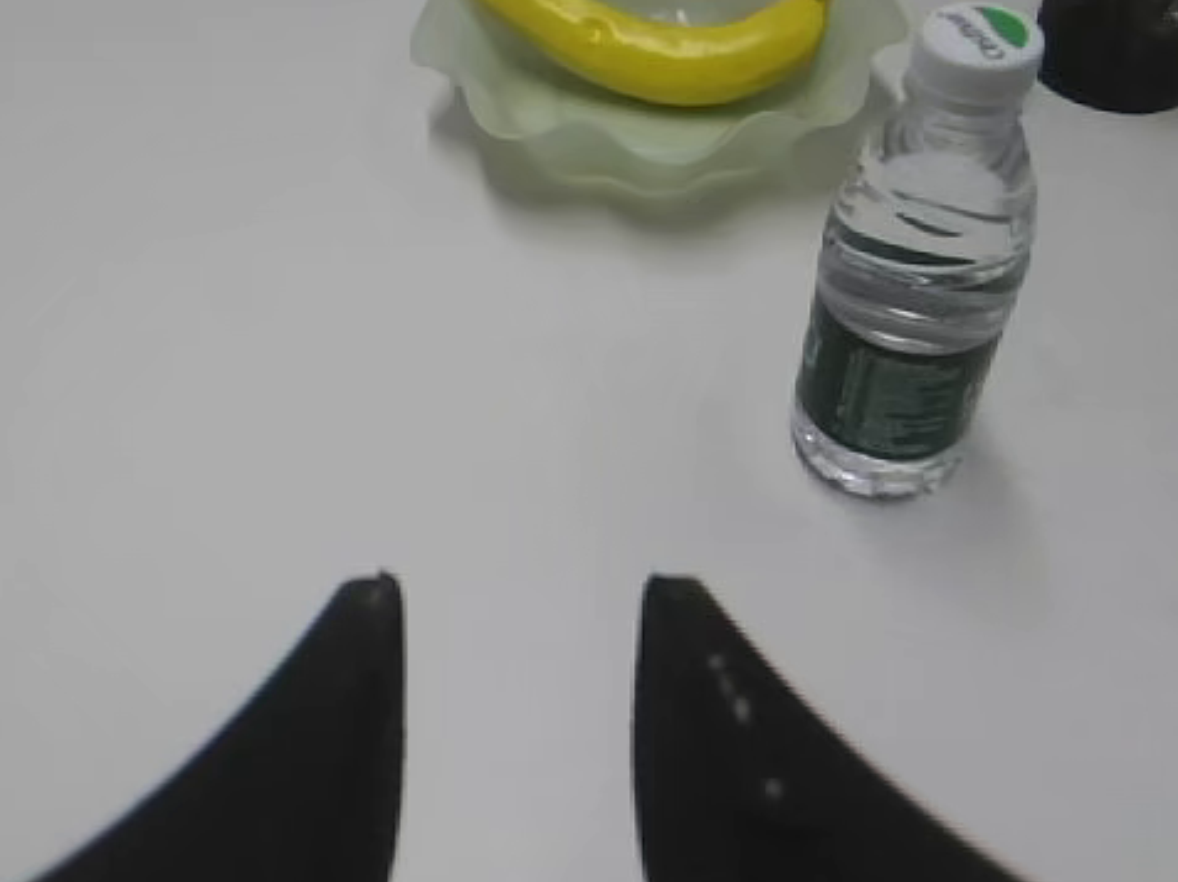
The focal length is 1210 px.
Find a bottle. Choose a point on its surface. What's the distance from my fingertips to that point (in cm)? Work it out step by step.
Where the fingertips would meet: at (518, 695), depth ~ 12.0 cm
Bottle: at (924, 248), depth ~ 34.0 cm
Forward = object depth - fingertip depth = 34.0 - 12.0 = 22.0 cm
Right of the fingertips ~ 11.9 cm
Down from the fingertips ~ -6.0 cm
Total distance = sqrt(forward**2 + right**2 + down**2) = sqrt(22.0**2 + 11.9**2 + (-6.0)**2) = 25.7 cm
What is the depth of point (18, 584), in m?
0.417
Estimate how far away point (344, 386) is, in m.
0.470
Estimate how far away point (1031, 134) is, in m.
0.549
